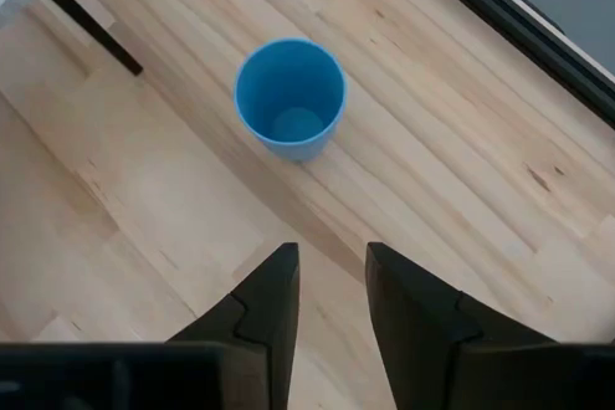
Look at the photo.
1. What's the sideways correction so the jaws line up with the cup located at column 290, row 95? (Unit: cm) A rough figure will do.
left 2 centimeters
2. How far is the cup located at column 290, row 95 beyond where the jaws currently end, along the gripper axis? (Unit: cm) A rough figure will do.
27 centimeters
